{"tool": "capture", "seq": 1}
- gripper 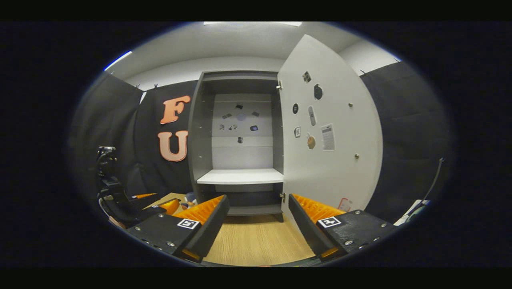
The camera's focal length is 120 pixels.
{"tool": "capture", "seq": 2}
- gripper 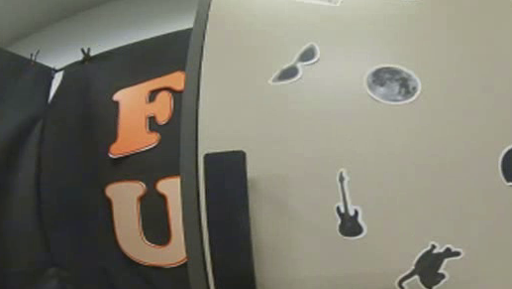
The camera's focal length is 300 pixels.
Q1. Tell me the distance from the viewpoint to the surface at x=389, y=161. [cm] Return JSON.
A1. {"estimate_cm": 14.9}

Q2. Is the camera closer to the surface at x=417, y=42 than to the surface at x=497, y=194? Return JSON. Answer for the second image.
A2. {"estimate": false}

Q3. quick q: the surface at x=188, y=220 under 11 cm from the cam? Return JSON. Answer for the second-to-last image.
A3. {"estimate": true}

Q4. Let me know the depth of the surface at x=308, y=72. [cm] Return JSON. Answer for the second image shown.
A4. {"estimate_cm": 17.2}

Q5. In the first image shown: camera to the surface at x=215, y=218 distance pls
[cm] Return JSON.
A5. {"estimate_cm": 8.5}

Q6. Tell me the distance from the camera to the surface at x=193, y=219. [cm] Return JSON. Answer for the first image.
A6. {"estimate_cm": 7.2}

